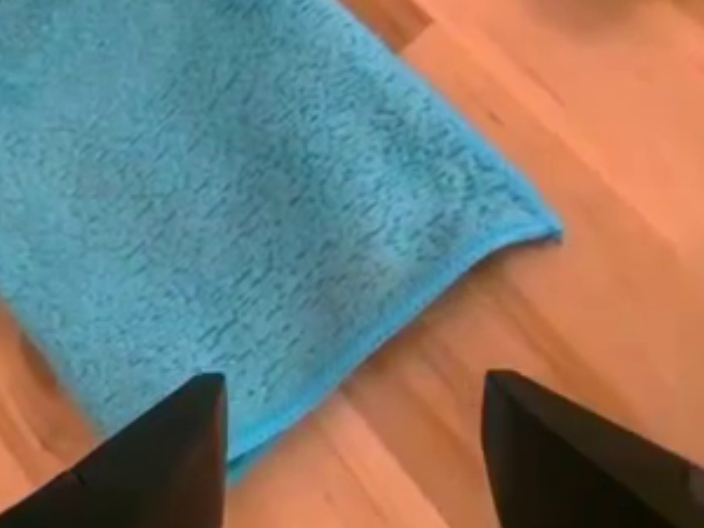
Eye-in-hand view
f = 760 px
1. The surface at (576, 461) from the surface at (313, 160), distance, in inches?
5.8 in
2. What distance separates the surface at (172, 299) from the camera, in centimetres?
22.1 cm
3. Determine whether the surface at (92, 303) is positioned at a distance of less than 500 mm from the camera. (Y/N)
Y
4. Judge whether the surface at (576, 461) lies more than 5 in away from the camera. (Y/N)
N
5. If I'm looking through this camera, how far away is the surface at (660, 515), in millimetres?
66 mm
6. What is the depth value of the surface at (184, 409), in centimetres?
8.9 cm
